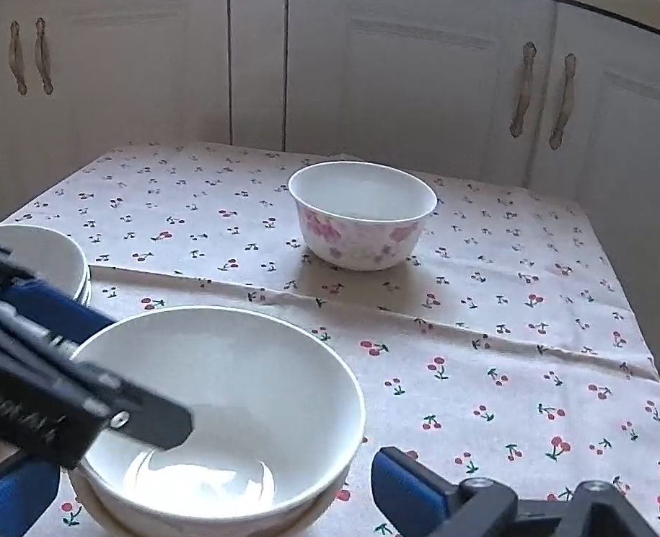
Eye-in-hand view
What is the distance between the camera and pixel (76, 439), in cm? Number only.
12

Need the farther of pixel (382, 442) and pixel (521, 164) from the camera.
pixel (521, 164)

How far away does pixel (242, 363) sit from the point where this was shot, in cm? Number only.
21

how about pixel (625, 424), is it farther than 70 cm from the camera
nope

